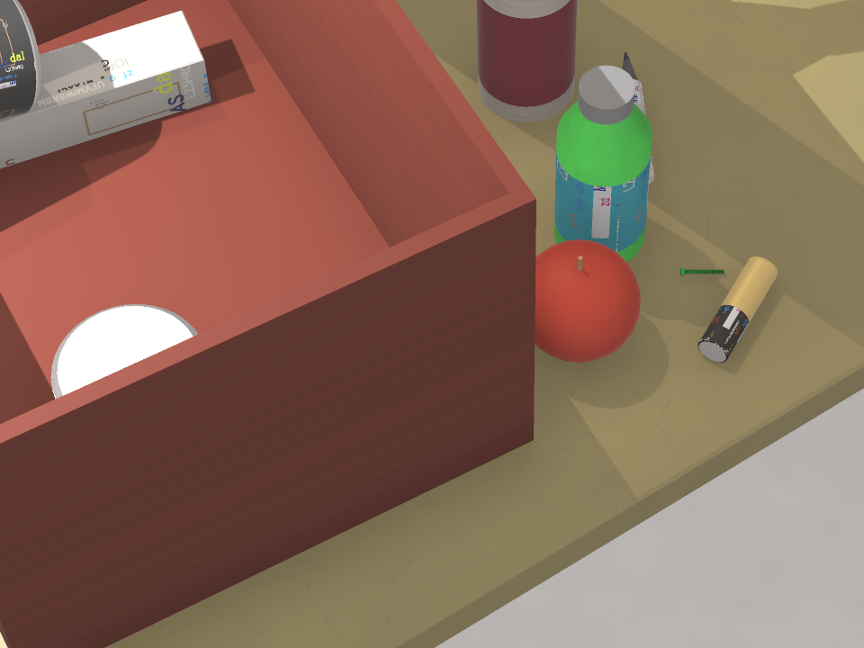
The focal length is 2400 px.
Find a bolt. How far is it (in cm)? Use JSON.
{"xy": [701, 271], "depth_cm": 136.1}
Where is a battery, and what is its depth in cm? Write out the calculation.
Position in the image: (737, 310)
Endpoints: (708, 358), (767, 260)
Span in pixels = √((767 - 708)² + (358 - 260)²) = 114 px
Actual span ≈ 6.7 cm
Distance from the camera = focal length × actual span / span in pixels = 2400 × 6.7 / 114 = 141.1 cm
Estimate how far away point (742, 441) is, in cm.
130.7
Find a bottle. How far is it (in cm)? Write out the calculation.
Position in the image: (603, 165)
Endpoints: (556, 159), (649, 165)
Span in pixels = √((649 - 556)² + (165 - 159)²) = 93 px
Actual span ≈ 5.0 cm
Distance from the camera = focal length × actual span / span in pixels = 2400 × 5.0 / 93 = 129.0 cm
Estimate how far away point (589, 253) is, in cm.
129.9
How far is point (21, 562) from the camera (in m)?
1.141
